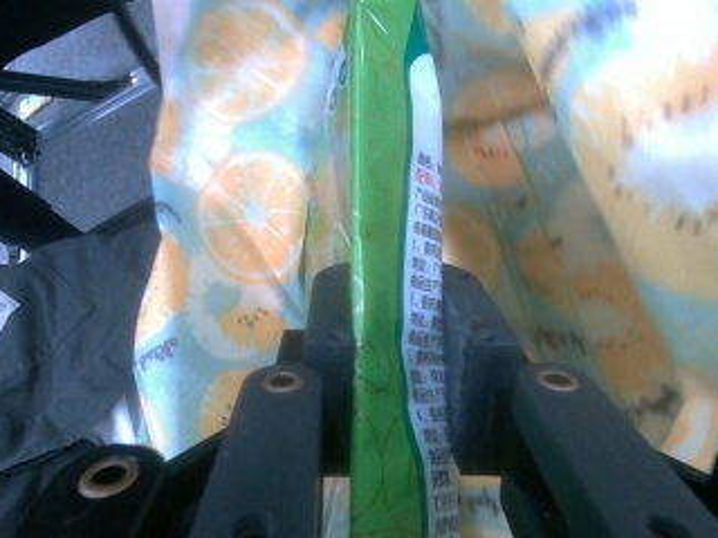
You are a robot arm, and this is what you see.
Prompt: From the camera, how far is the surface at x=198, y=256? In centimeters, please.
Response: The depth is 18.1 centimeters.

Prompt: Which one is closer up, the surface at x=133, y=124 or the surface at x=21, y=279?
Response: It's the surface at x=21, y=279.

Prompt: Depth of the surface at x=546, y=198 from the viewer? In centimeters, please.
Response: It's 18.4 centimeters away.

Prompt: camera to the surface at x=472, y=146 distance pls
In centimeters, please.
Response: It's about 20.0 centimeters away.

Prompt: Estimate depth: the surface at x=499, y=431. In centimeters, please.
Response: Looks like 7.9 centimeters.

Prompt: From where this photo was taken, how far away is the surface at x=409, y=249? In centimeters, please.
Response: Looks like 8.5 centimeters.

